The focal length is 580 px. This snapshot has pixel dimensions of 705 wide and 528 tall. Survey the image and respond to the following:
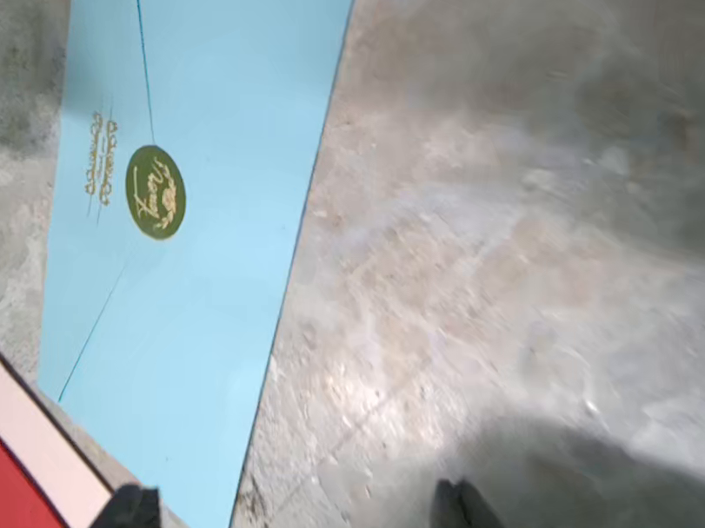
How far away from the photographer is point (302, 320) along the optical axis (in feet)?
0.57

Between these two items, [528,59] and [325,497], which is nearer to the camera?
[528,59]

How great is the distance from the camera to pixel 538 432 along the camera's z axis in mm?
151

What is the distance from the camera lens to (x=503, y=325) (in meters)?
0.15

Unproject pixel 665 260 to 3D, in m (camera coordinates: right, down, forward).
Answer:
(0.063, -0.002, 0.129)

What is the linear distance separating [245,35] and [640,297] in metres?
0.12

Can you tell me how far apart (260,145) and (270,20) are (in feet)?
0.11

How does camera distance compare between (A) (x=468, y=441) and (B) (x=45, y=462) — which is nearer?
(A) (x=468, y=441)

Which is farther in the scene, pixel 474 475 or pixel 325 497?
pixel 325 497

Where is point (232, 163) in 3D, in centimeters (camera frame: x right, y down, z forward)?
(-3.7, -2.9, 17.3)

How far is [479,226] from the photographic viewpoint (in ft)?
0.47

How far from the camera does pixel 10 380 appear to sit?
26.0cm

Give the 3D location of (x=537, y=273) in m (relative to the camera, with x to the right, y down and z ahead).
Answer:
(0.041, 0.001, 0.141)

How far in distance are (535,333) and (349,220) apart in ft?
0.17

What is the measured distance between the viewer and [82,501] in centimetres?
25.2

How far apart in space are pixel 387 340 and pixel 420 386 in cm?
1.3

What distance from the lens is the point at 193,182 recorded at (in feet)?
0.60

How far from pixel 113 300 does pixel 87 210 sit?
33mm

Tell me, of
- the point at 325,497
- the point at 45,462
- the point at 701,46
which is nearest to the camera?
the point at 701,46

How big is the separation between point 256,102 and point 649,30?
9.7cm

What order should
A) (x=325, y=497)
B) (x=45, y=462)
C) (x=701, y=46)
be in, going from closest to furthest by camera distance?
1. (x=701, y=46)
2. (x=325, y=497)
3. (x=45, y=462)

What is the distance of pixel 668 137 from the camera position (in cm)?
12.2

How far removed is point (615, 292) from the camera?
135mm
